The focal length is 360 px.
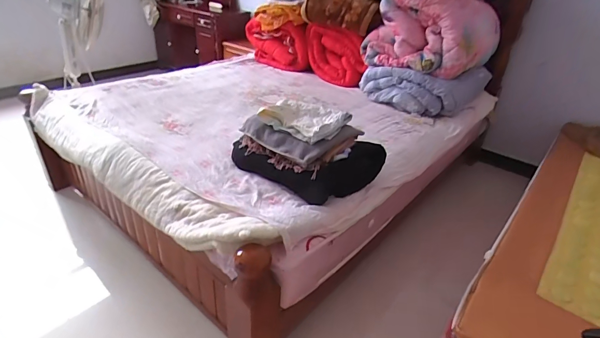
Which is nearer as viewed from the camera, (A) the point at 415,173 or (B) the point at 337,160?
(B) the point at 337,160

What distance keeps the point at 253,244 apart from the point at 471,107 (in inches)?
79.87

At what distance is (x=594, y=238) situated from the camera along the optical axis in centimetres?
130.5

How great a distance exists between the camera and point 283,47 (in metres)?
2.48

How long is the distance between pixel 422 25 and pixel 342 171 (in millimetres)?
1572

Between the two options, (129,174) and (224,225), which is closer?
(224,225)

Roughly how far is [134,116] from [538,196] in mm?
1847

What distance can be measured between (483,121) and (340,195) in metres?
1.59

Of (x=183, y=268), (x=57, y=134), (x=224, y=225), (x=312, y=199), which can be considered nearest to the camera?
(x=224, y=225)

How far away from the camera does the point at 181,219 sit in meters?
1.14

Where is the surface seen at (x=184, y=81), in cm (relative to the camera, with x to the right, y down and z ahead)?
(-67.3, -51.1, 210.3)

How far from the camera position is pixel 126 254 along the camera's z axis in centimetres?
198.2

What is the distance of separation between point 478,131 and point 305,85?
46.05 inches

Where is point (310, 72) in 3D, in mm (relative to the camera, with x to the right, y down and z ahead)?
(69, -659, 2481)

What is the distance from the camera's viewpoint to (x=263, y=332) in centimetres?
108.2

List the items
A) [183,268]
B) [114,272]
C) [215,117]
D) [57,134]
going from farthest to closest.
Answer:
[114,272]
[215,117]
[57,134]
[183,268]

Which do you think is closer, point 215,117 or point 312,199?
point 312,199

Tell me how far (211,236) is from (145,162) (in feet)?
1.56

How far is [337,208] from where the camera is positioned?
122.1 centimetres

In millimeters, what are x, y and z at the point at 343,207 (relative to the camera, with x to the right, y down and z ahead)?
(148, 132, 1234)

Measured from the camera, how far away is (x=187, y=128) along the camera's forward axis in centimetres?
160.3

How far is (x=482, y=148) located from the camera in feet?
8.70

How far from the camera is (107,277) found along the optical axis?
2077 mm
